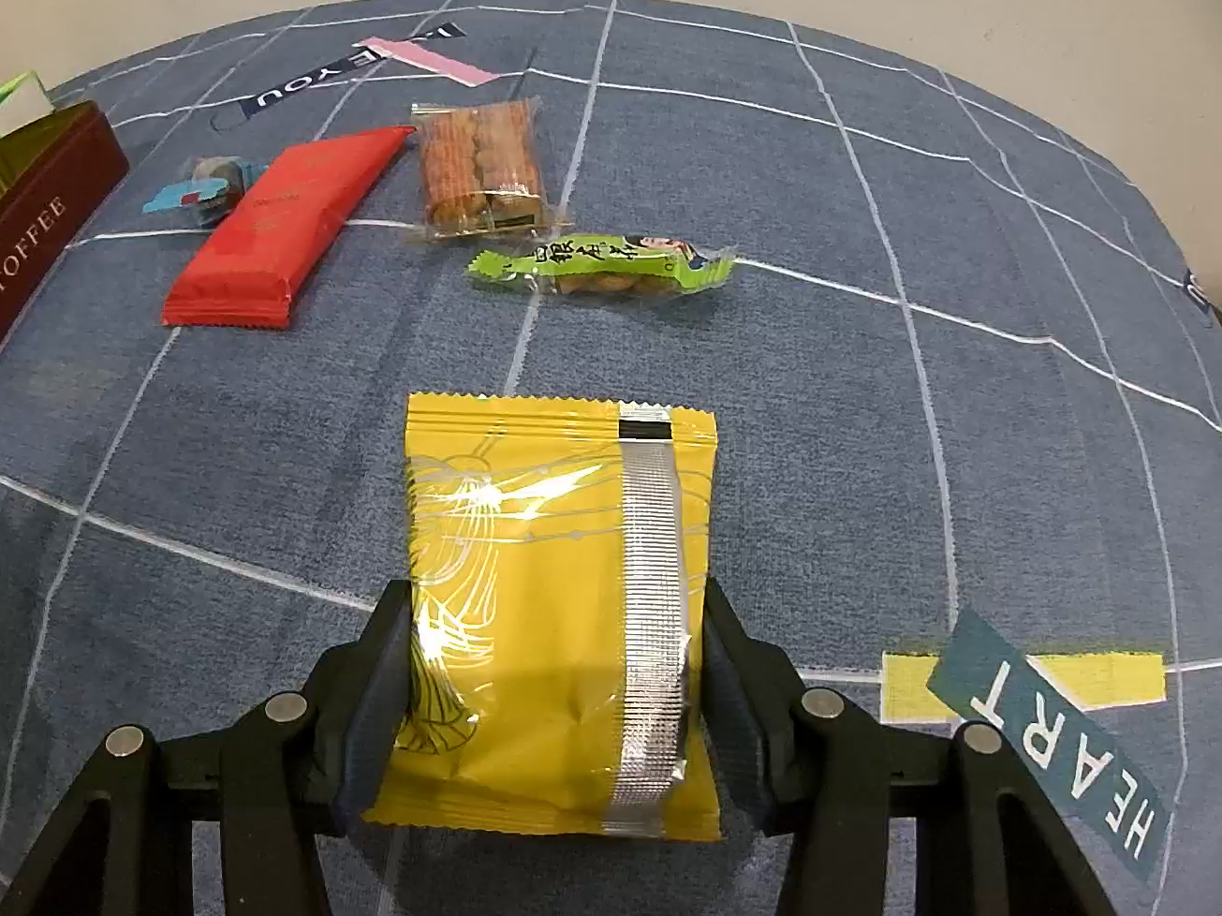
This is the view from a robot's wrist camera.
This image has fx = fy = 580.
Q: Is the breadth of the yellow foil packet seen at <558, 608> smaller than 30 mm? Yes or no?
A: No
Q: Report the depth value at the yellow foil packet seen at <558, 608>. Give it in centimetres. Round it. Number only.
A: 10
